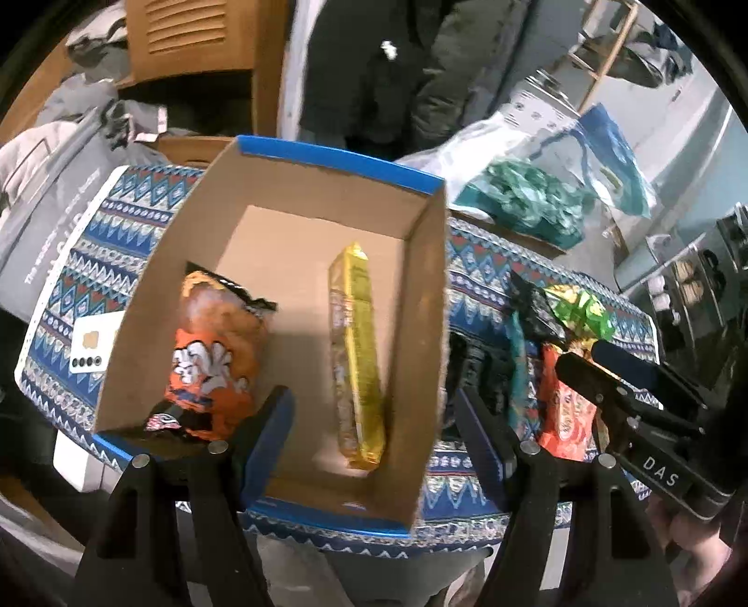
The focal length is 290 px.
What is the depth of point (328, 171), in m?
0.268
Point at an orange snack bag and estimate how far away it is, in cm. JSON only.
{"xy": [211, 360], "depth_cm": 18.6}
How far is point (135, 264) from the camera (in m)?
0.275
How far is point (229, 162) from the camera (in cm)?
23.9
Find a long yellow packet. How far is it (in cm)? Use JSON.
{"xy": [358, 355], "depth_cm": 24.5}
